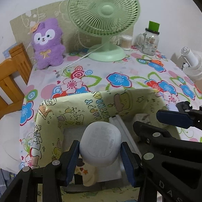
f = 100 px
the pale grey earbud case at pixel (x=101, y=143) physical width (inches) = 1.7
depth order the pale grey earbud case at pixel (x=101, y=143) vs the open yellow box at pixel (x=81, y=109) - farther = open yellow box
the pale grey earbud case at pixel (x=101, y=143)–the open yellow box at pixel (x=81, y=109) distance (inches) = 3.0
